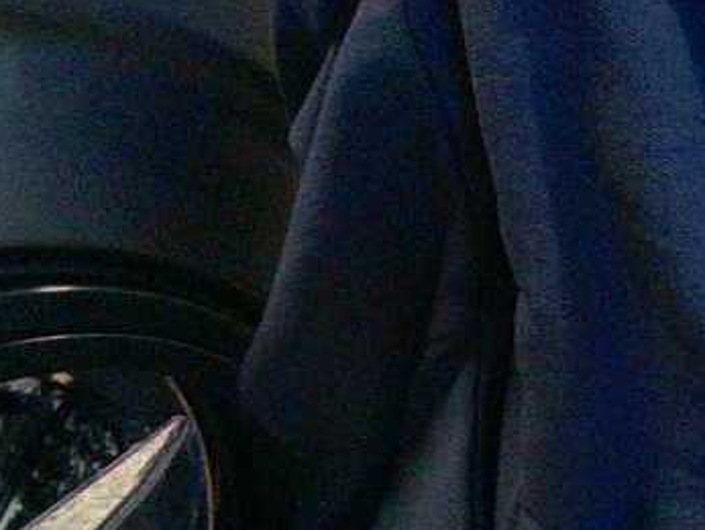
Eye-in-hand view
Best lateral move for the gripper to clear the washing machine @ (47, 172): right.
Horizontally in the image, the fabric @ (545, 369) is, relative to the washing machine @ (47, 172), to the right.
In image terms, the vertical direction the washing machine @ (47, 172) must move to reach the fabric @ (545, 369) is down.
